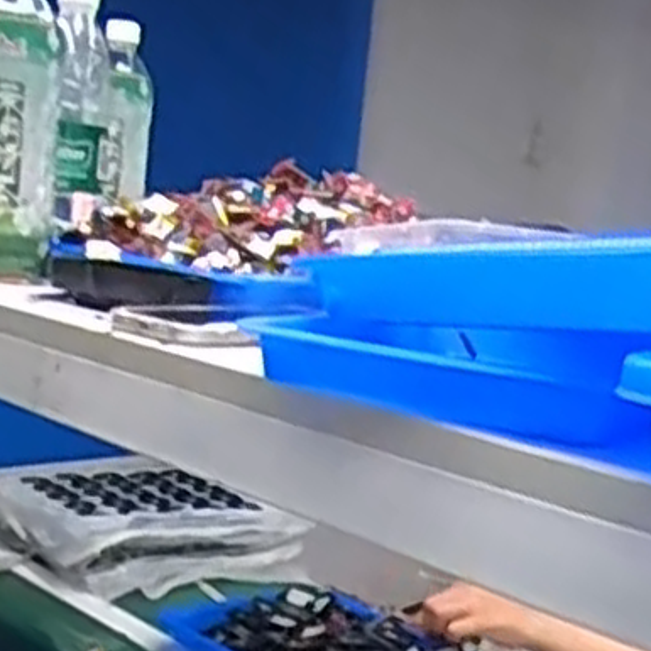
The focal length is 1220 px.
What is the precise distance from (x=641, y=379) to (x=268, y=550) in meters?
1.203

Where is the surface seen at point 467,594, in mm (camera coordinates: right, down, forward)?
(143, 270, 1218)

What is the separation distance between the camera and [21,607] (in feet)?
4.876

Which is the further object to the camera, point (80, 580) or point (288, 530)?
point (288, 530)

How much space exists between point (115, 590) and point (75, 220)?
0.630 metres

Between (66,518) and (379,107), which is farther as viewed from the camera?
(379,107)

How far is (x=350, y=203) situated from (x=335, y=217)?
2.3 centimetres

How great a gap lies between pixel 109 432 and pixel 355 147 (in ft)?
6.306

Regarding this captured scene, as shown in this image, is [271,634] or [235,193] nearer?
[235,193]

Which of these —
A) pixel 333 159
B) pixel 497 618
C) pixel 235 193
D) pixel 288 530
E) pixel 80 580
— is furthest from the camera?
pixel 333 159

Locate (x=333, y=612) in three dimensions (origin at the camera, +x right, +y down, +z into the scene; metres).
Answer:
(0.009, 0.308, 1.295)

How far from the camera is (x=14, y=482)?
162.8 centimetres

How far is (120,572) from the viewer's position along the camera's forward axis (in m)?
1.417

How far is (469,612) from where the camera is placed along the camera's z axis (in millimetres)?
1219

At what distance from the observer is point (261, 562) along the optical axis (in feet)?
4.980

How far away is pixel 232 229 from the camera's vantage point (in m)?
0.773

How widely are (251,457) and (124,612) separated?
954 millimetres

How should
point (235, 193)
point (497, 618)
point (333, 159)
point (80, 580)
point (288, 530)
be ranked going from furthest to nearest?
point (333, 159), point (288, 530), point (80, 580), point (497, 618), point (235, 193)

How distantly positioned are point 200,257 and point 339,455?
29.6cm

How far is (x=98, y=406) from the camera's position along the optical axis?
2.125 feet

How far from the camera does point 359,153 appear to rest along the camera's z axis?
2539mm

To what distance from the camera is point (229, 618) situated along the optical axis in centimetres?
126.0

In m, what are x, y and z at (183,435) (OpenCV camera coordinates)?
(-0.066, 0.051, 0.568)
